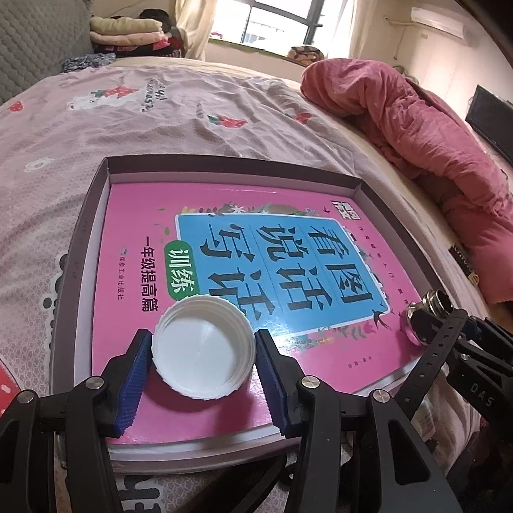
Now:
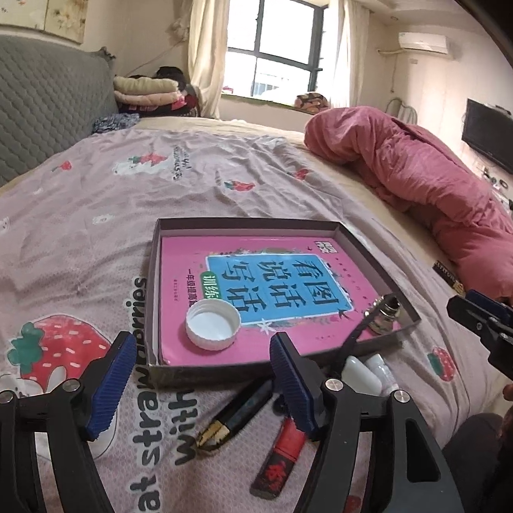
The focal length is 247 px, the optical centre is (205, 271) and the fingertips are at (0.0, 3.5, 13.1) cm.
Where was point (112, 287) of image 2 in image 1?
[27, 273]
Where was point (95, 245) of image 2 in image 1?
[17, 204]
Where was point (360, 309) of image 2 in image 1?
[397, 310]
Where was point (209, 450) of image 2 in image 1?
out of view
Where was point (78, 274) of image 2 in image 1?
out of view
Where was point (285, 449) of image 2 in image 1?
out of view
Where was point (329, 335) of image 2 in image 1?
[365, 358]
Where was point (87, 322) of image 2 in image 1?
out of view
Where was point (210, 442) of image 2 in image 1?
out of view
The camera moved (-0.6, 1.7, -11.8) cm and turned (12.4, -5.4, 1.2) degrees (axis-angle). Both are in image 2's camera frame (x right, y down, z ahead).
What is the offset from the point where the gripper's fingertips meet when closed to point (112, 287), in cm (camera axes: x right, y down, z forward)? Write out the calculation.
In image 1: (27, 273)
Lens distortion: too large to triangulate
Estimated depth ≈ 26.6 cm
Right of the camera ≈ -10.5 cm
Down from the camera ≈ 1.9 cm
From the fingertips = (right, down, depth) − fingertips = (-10.5, 1.9, 26.6) − (0.0, 3.5, 13.1) = (-10.5, -1.6, 13.5) cm
Between the fingers? no
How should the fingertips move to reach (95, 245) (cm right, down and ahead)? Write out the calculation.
In image 1: (17, 204)
Lens distortion: too large to triangulate
Estimated depth ≈ 31.6 cm
Right of the camera ≈ -15.1 cm
Down from the camera ≈ -3.6 cm
From the fingertips = (right, down, depth) − fingertips = (-15.1, -3.6, 31.6) − (0.0, 3.5, 13.1) = (-15.1, -7.1, 18.5) cm
Between the fingers? no
